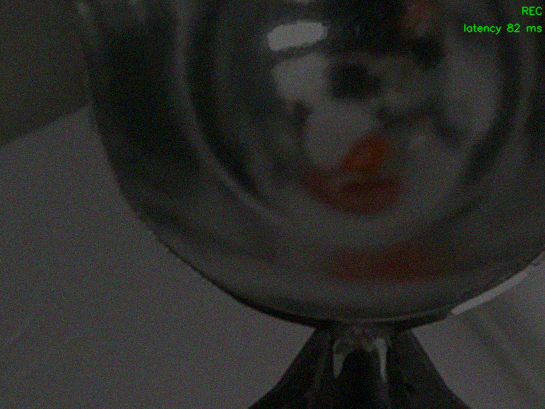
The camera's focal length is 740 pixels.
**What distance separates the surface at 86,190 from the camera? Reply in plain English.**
It's about 59.7 centimeters away.

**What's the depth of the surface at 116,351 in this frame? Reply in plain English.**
I'd estimate 55.9 centimeters.

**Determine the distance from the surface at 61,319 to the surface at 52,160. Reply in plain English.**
Around 12.3 centimeters, point to point.

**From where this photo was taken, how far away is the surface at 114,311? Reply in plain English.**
Depth: 57.0 centimeters.

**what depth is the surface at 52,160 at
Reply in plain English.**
Around 59.4 centimeters.

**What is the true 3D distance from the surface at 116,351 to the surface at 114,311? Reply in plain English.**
Estimated: 3.0 centimeters.

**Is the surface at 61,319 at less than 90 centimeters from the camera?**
Yes.

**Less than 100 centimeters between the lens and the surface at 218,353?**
Yes.

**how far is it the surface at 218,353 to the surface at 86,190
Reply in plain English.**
I get 16.1 centimeters.

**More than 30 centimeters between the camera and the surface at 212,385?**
Yes.

